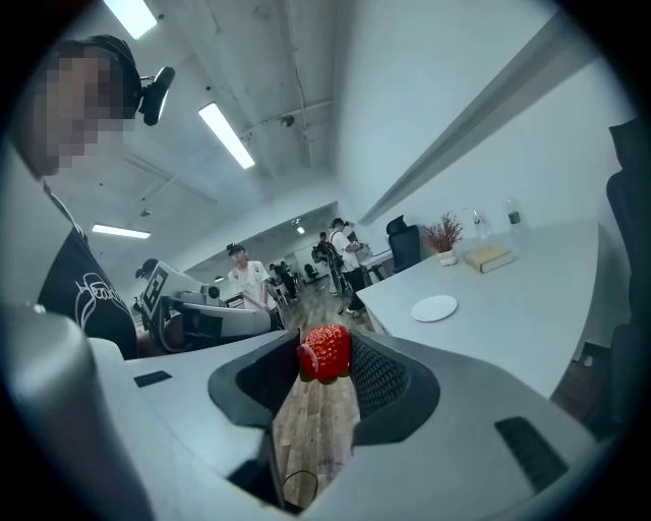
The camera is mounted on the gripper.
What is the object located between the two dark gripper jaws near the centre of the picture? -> A red strawberry
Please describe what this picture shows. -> A gripper holds a red strawberry in a bright indoor workspace, with a white table on the right and several people and pieces of equipment on the left and in the background.
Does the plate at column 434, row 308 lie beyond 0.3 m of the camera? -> Yes
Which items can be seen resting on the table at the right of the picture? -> Plate, potted plant, yellowish box-like object, bottles
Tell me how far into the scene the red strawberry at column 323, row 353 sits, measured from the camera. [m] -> Approx. 0.09 m
